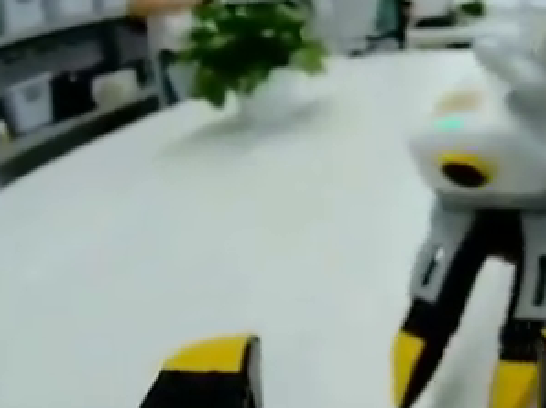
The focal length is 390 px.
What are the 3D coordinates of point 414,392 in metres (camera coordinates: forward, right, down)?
(0.192, 0.072, 0.109)

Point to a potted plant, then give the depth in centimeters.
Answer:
(240, 52), 77.5 centimeters

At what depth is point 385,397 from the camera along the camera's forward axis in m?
0.233

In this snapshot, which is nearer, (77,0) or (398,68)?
(398,68)

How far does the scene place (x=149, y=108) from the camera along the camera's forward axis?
2855mm

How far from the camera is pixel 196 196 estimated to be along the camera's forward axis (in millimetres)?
606

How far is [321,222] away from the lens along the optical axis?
1.517 feet

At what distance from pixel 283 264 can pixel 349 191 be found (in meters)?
0.168

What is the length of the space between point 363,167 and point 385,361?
0.370 metres

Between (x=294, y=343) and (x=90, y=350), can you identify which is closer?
(x=294, y=343)

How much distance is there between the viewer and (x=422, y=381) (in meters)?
0.194

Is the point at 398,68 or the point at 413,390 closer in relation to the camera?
the point at 413,390

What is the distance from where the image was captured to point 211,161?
740 mm

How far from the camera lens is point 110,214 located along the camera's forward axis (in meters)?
0.608

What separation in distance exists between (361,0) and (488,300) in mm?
4958

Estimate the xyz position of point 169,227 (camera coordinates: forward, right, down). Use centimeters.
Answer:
(52.7, -14.5, 3.5)

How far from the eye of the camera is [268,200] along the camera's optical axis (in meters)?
0.545

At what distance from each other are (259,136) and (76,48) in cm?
229.6
